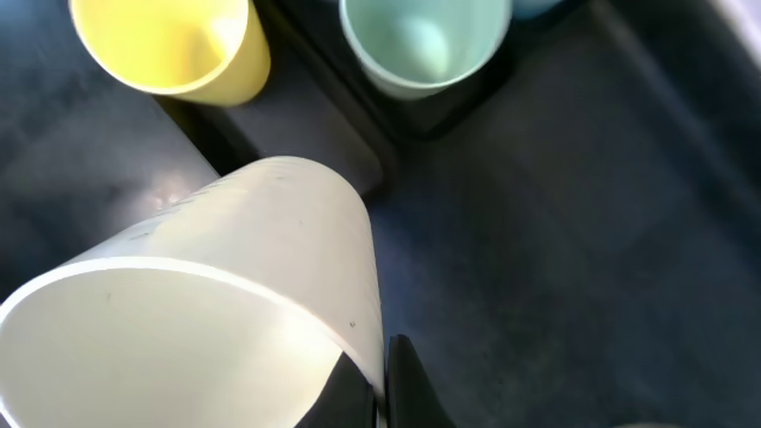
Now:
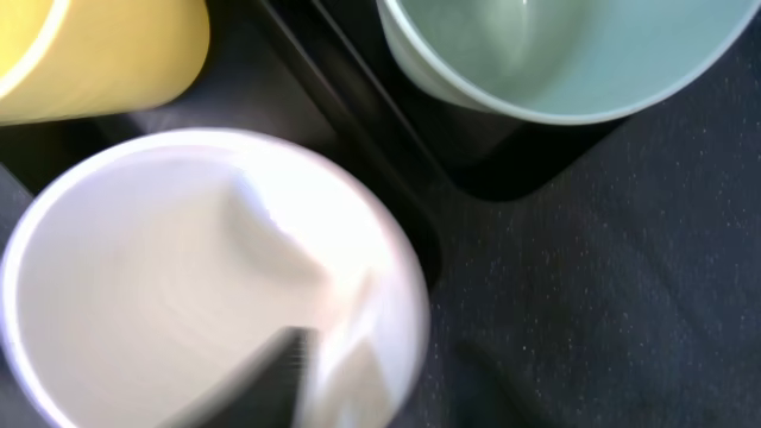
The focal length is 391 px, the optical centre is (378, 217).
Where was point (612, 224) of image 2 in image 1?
[497, 174]
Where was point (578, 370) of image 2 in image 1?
[488, 270]
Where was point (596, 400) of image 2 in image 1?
[503, 291]
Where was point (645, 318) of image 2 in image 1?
[526, 234]
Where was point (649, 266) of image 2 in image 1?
[524, 201]
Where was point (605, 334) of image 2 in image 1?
[503, 246]
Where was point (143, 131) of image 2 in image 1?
[226, 130]
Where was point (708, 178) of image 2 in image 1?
[550, 145]
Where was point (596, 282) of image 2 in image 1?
[492, 211]
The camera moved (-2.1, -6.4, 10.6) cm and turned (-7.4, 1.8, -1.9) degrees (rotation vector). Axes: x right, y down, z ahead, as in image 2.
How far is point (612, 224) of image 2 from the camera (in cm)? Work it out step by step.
In image 1: (497, 174)
Lens distortion: small
Without the rotation = (497, 174) rotated by (7.4, -1.8, 1.9) degrees = (488, 126)
Shift in x = 488 − 612 = -124 px
Pixels from centre = 488 − 378 = 110 px
Depth = (focal length × move right − pixels from centre × move ahead) ÷ shift = (391 × (-2.1) − 110 × 10.6) ÷ (-124) = (-821.1 − 1166) ÷ (-124) = -1987.1 ÷ (-124) = 16.0 cm
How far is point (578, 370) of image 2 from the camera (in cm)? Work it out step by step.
In image 1: (488, 270)
Lens distortion: small
Without the rotation = (488, 270) rotated by (7.4, -1.8, 1.9) degrees = (473, 222)
Shift in y = 222 − 370 = -148 px
Pixels from centre = 222 − 217 = 5 px
Depth = (focal length × move down − pixels from centre × move ahead) ÷ shift = (391 × (-6.4) − 5 × 10.6) ÷ (-148) = (-2502.4 − 53) ÷ (-148) = -2555.4 ÷ (-148) = 17.3 cm
